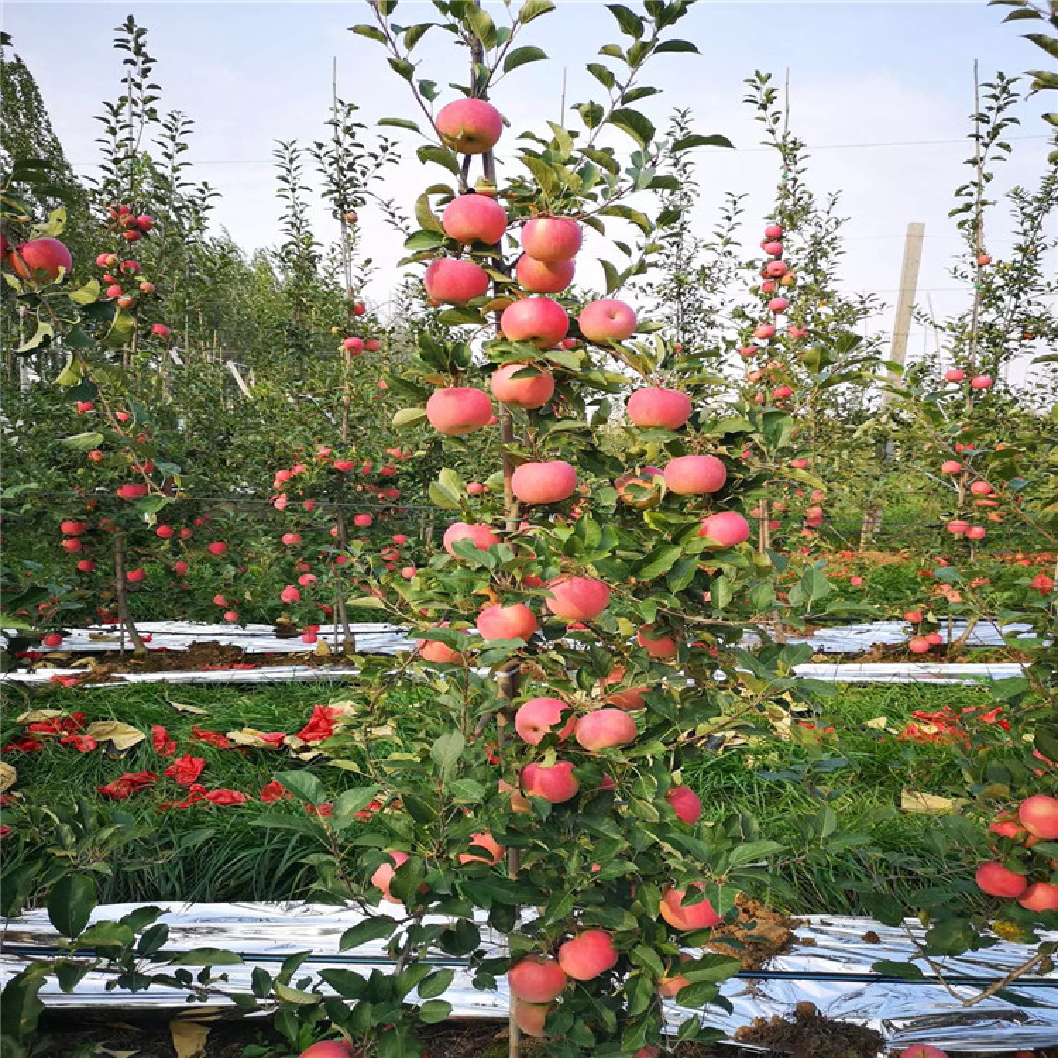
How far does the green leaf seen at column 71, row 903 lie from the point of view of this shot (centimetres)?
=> ~135.9 centimetres
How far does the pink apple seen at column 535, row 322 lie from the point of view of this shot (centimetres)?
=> ~146.0 centimetres
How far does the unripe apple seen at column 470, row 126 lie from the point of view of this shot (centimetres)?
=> ~149.1 centimetres
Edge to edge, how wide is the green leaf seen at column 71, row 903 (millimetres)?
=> ~51 millimetres
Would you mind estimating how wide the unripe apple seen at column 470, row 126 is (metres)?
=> ~0.087 metres
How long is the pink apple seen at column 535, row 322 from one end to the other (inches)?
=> ~3.4 inches
